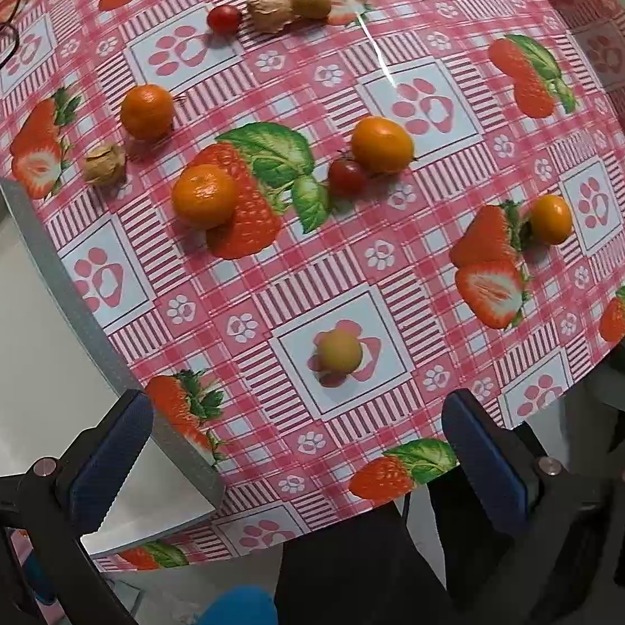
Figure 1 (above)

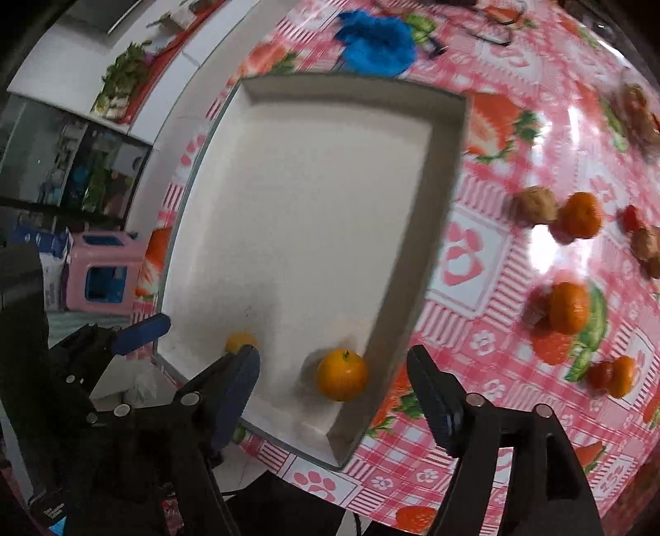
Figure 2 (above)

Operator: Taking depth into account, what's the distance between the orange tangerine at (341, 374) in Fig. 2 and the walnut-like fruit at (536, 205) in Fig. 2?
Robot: 17.2 centimeters.
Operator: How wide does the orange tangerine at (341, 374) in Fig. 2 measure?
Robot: 3.3 centimeters.
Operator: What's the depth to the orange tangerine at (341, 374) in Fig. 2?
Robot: 14.8 centimeters.
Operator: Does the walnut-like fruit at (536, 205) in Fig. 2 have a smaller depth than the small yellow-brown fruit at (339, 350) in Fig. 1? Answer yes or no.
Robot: Yes.
